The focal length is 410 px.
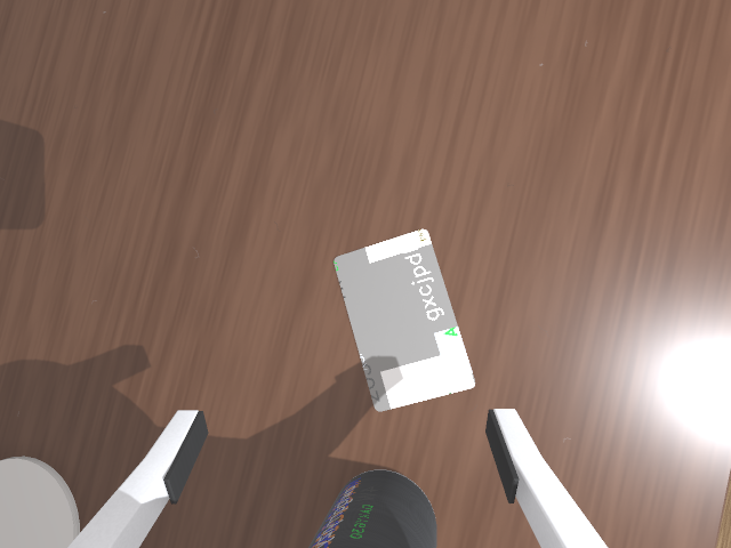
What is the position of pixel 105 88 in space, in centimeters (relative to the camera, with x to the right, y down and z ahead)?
(-16.8, -12.0, 26.8)

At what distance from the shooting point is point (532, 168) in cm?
21.3

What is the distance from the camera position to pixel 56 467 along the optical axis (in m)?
0.25

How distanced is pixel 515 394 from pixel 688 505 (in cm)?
8.7

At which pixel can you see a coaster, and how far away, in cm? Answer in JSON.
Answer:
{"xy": [35, 506], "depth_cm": 24.6}

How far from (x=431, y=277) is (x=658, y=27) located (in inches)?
6.67

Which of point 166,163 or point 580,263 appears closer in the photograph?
point 580,263

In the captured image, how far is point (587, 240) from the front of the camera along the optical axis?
0.674 ft

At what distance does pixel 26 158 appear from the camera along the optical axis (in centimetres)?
27.5

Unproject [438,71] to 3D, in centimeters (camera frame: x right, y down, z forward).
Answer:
(4.0, -11.2, 22.7)

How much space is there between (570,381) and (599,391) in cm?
1.3

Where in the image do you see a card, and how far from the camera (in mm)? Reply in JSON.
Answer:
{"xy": [403, 322], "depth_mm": 218}

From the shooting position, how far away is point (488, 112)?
0.22 metres

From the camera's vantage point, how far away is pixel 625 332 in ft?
0.65

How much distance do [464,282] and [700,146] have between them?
13.0cm

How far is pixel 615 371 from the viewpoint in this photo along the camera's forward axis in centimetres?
19.8

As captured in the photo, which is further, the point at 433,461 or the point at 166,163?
the point at 166,163

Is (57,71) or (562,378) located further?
(57,71)

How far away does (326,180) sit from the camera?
234 mm
